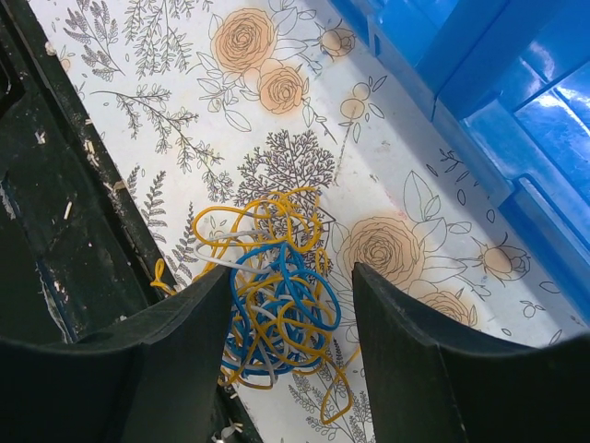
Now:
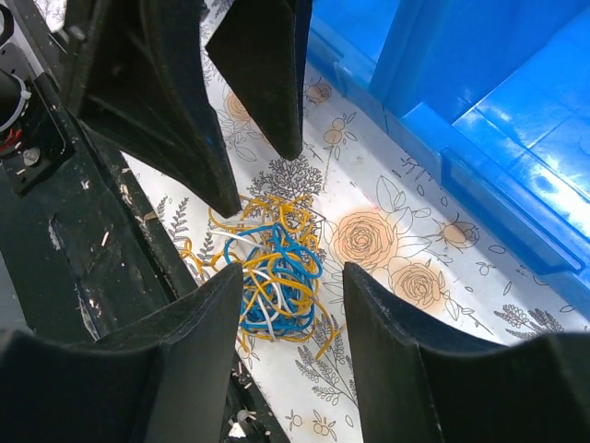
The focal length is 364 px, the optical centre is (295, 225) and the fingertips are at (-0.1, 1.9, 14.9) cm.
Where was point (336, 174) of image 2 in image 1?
[352, 162]
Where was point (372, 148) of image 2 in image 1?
[404, 130]
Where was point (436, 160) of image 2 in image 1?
[504, 187]
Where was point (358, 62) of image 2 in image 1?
[405, 19]
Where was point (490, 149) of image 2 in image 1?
[564, 151]
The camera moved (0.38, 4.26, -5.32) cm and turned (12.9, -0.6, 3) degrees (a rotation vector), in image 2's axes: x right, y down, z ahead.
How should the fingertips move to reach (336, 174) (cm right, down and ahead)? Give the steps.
In image 1: (352, 162)
Lens distortion: small
With the camera's turn undone = (352, 162) rotated by (-12.9, 0.6, -3) degrees = (354, 242)
Shift in y = 242 - 174 = 68 px
Pixels from centre = 242 - 225 = 17 px
Depth = (focal length * move down - pixels from centre * move ahead) / shift = (364 * 4.26 - 17 * (-5.32)) / 68 = (1550.64 - (-90.44)) / 68 = 1641.08 / 68 = 24.1 cm
Right of the camera = (x - centre x) * depth / focal length = (336 - 295) * 24.1 / 364 = 2.7 cm
Down from the camera = (y - centre y) * depth / focal length = (174 - 225) * 24.1 / 364 = -3.4 cm
From the fingertips = (right, down, depth) - fingertips = (2.7, -3.4, 24.1) - (-0.1, 1.9, 14.9) = (2.8, -5.3, 9.2) cm
Between the fingers? no
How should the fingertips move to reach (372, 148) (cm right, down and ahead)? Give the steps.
In image 1: (404, 130)
Lens distortion: small
With the camera's turn undone = (404, 130) rotated by (-12.9, 0.6, -3) degrees = (402, 208)
Shift in y = 208 - 148 = 60 px
Pixels from centre = 208 - 225 = -17 px
Depth = (focal length * move down - pixels from centre * move ahead) / shift = (364 * 4.26 - (-17) * (-5.32)) / 60 = (1550.64 - 90.44) / 60 = 1460.2 / 60 = 24.3 cm
Right of the camera = (x - centre x) * depth / focal length = (372 - 295) * 24.3 / 364 = 5.1 cm
Down from the camera = (y - centre y) * depth / focal length = (148 - 225) * 24.3 / 364 = -5.1 cm
From the fingertips = (right, down, depth) - fingertips = (5.1, -5.1, 24.3) - (-0.1, 1.9, 14.9) = (5.2, -7.0, 9.4) cm
Between the fingers? no
